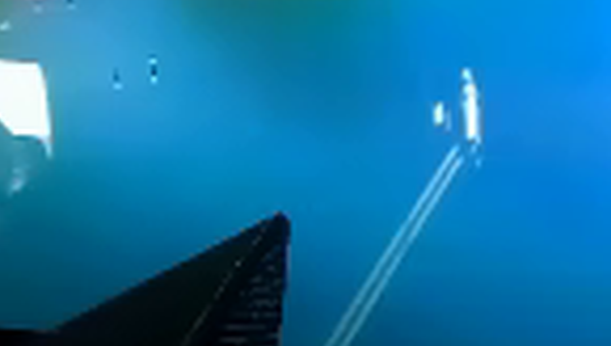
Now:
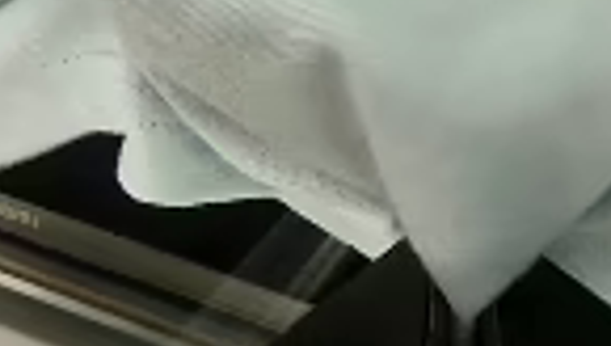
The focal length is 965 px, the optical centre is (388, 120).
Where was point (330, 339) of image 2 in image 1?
on the gripper
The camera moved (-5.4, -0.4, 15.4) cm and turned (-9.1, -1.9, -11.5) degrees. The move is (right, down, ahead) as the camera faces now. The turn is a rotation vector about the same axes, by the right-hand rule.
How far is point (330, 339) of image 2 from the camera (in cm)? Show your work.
Same point in image 1: it moves with the camera, so can't triangulate
Depth ≈ 12.1 cm
